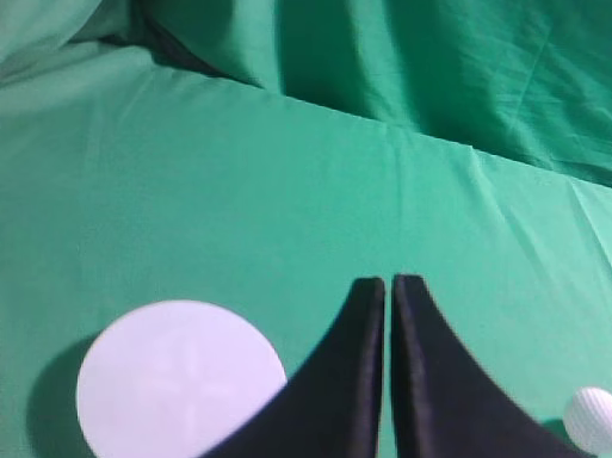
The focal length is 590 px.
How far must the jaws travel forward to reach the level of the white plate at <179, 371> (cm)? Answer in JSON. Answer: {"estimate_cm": 17.7}
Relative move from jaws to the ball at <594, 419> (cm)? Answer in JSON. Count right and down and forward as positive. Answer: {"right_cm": 13.2, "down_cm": 21.3, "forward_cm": 19.3}
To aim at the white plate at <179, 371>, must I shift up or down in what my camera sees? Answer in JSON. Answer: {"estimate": "down"}
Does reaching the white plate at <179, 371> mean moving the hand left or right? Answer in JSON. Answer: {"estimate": "left"}
